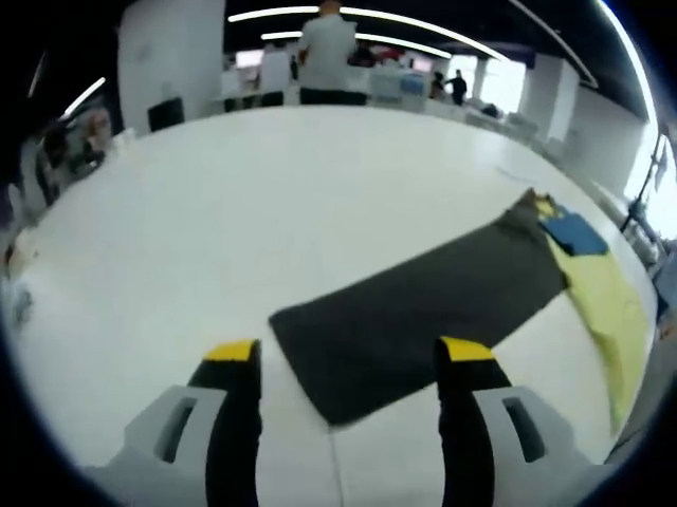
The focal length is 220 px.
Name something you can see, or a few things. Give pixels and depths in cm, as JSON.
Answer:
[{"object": "white table", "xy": [212, 191], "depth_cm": 26.1}, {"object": "long dark grey sleeve", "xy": [423, 306], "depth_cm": 15.9}]

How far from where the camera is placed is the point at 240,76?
5.067 ft

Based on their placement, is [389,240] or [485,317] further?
[389,240]

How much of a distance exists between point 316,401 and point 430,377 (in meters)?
0.072

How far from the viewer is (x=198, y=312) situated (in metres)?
0.140

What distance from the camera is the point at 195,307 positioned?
14.2 centimetres

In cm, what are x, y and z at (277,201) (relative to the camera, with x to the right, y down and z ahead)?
(-8.0, -5.4, 24.9)

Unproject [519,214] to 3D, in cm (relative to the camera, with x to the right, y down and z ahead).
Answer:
(26.8, -5.1, 27.1)

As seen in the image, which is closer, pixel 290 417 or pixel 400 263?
pixel 290 417

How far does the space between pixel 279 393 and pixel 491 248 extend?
0.242 metres

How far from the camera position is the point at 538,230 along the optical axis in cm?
25.0

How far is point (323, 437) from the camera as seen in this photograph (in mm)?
92

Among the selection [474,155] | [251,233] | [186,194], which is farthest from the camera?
[474,155]

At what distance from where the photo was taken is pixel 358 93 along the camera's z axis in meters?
1.688

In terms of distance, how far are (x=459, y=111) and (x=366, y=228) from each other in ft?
8.466

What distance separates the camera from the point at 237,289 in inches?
6.27

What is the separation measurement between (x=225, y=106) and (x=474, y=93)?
563.7 centimetres

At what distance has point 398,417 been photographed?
10.2 cm
